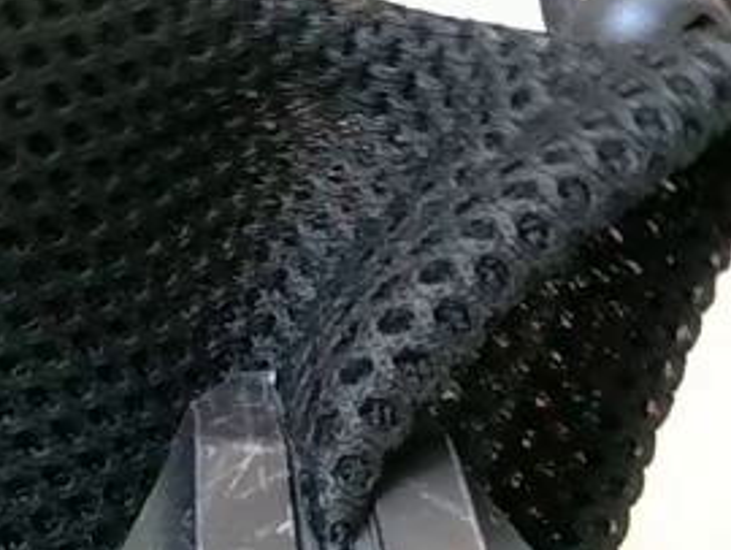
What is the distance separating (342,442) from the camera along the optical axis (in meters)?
0.068

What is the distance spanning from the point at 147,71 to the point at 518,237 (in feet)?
0.136

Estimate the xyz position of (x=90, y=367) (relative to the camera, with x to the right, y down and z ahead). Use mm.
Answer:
(-25, 9, 96)

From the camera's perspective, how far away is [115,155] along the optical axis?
3.80 inches

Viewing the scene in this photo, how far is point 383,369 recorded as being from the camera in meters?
0.070

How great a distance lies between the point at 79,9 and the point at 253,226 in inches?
0.99

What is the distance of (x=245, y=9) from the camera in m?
0.102

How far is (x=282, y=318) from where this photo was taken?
9.6 cm

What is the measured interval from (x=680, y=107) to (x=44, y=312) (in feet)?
0.179

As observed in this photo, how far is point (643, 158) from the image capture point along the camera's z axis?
7.7cm

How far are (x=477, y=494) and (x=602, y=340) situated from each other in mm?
36

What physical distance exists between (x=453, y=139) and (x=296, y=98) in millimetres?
18

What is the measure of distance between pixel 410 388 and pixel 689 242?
4.1cm

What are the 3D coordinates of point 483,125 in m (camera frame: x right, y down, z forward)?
(0.009, -0.012, 0.090)

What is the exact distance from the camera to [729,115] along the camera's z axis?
8.4cm

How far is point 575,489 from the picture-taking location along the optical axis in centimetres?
10.1

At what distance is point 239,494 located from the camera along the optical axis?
0.219ft

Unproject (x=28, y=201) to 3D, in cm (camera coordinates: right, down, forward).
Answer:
(-3.0, -0.7, 9.2)
